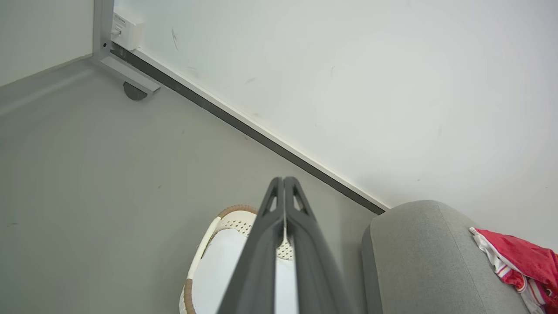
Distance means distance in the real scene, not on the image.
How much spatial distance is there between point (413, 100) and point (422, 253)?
1.491 ft

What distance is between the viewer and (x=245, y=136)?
2.751 ft

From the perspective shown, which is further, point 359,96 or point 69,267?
point 359,96

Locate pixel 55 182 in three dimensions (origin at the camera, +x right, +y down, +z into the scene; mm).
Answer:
(-465, 33, 418)

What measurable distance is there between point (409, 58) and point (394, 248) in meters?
0.548

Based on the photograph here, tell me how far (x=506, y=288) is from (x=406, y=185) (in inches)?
19.13

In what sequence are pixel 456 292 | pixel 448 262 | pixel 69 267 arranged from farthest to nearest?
pixel 448 262 > pixel 456 292 > pixel 69 267

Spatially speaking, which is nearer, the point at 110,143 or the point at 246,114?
the point at 110,143

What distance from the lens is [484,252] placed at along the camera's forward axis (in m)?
0.502

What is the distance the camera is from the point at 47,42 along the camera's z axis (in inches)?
16.67

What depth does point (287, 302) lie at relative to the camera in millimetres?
461

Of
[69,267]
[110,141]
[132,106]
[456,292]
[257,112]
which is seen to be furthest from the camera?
[257,112]

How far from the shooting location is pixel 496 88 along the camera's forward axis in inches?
23.56

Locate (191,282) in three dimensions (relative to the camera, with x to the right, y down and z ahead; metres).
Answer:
(-0.130, 0.172, 0.308)

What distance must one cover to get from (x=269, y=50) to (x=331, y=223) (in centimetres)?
63.8

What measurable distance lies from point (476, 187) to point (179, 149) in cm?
111.7

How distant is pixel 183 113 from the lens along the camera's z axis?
0.733 m

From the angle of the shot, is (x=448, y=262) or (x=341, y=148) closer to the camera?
(x=448, y=262)

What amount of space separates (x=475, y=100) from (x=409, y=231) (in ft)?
1.493

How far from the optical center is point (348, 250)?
0.767 m

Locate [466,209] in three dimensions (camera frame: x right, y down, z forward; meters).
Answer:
(0.823, 0.194, 0.910)

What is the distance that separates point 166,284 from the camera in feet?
1.379

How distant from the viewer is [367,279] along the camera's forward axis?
648 millimetres
